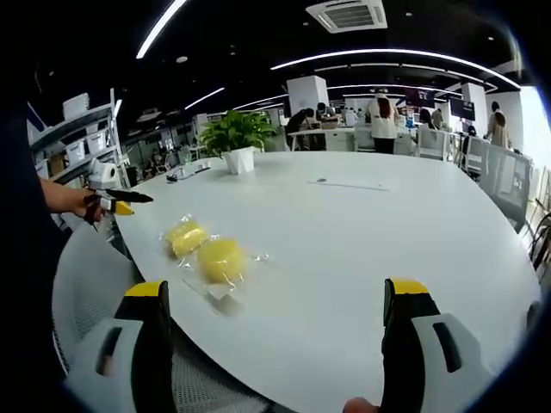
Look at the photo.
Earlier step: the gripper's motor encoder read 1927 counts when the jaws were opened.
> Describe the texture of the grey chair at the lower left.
Fine mesh
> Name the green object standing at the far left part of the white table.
A potted plant
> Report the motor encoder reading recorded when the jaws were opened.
The motor encoder read 1927 counts.
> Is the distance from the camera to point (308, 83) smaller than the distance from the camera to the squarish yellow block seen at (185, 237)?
No.
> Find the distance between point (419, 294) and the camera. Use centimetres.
7.0 centimetres.
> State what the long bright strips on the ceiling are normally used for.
Lighting the room
